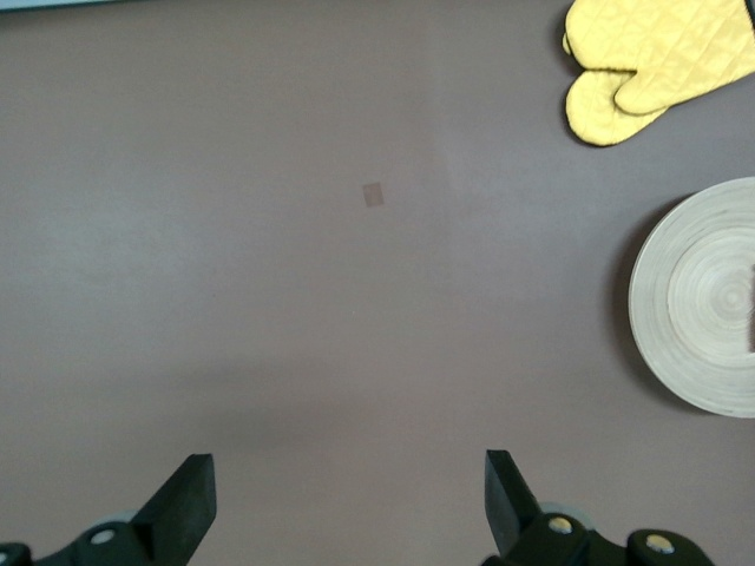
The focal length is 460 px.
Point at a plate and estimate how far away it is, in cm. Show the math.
Location: (693, 276)
Endpoints: (691, 196), (691, 403)
Span in pixels = 403 - 196 = 207 px
Real span ~ 26.0 cm
Distance = focal length * real span / span in pixels = 460 * 26.0 / 207 = 57.8 cm
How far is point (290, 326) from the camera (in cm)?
61.3
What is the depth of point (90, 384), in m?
0.62
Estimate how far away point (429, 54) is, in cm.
59.6
